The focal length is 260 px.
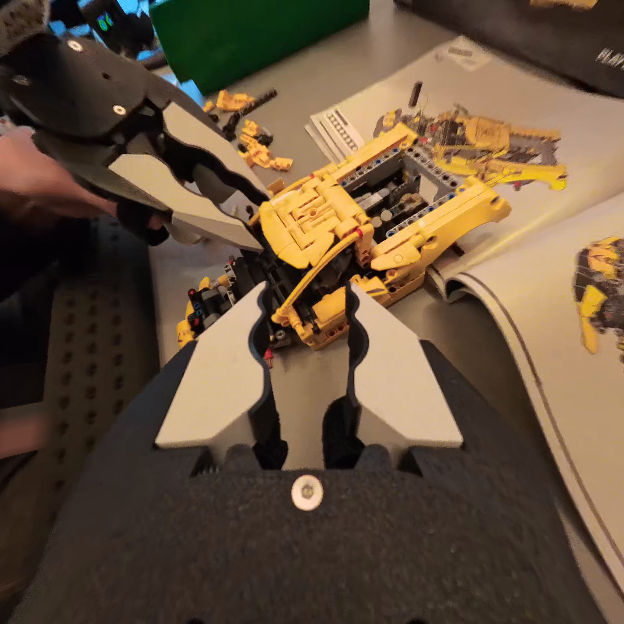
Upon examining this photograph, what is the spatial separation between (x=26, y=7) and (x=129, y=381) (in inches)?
9.06

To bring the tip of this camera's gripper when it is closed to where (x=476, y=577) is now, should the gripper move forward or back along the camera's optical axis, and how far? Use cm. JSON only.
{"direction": "back", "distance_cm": 11.2}

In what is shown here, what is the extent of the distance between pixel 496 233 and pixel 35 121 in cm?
28.9

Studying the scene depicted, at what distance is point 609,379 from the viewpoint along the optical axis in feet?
0.46

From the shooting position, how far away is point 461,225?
17.0cm

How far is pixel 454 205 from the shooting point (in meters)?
0.17

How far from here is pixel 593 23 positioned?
21.3 centimetres

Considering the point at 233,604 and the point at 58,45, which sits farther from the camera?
the point at 58,45

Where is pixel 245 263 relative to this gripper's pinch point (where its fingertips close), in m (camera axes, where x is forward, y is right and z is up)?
(0.062, -0.054, 0.025)

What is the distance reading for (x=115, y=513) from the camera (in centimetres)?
5.0

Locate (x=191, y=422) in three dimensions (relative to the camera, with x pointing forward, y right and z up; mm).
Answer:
(66, -30, -28)

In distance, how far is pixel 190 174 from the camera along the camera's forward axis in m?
0.21

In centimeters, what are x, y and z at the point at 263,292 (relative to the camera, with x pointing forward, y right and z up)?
(12.2, -2.3, 0.9)

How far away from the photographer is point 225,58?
0.36 metres

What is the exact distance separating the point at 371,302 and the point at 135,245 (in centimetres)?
30.1

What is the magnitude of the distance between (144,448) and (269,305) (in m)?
0.08

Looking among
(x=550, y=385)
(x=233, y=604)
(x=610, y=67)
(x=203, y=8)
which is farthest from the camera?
(x=203, y=8)

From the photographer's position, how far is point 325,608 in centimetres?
3.7

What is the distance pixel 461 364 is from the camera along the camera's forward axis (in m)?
0.18

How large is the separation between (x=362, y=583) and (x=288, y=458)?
164 millimetres

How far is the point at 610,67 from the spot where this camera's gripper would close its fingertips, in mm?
318

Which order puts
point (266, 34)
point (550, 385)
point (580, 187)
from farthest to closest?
1. point (266, 34)
2. point (580, 187)
3. point (550, 385)

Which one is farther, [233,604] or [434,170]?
[434,170]

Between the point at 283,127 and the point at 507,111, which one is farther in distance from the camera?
the point at 283,127

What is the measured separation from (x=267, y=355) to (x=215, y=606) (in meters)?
0.18

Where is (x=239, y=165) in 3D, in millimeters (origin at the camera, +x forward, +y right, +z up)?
(193, -53, 108)

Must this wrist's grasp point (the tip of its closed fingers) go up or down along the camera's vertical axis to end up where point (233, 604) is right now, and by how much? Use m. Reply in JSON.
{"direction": "down", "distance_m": 0.057}
